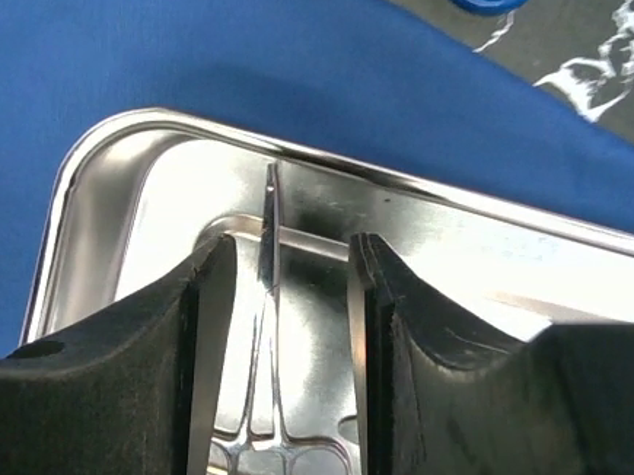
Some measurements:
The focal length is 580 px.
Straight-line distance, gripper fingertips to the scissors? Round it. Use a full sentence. The gap between the jaw tips and the scissors is about 4 inches.
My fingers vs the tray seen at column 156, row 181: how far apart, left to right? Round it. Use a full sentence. The lateral offset of the tray from the gripper fingertips is 2 inches left.
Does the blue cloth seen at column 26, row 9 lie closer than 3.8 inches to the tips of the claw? No
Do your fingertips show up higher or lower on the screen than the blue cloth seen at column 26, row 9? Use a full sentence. The fingertips are lower in the photo.
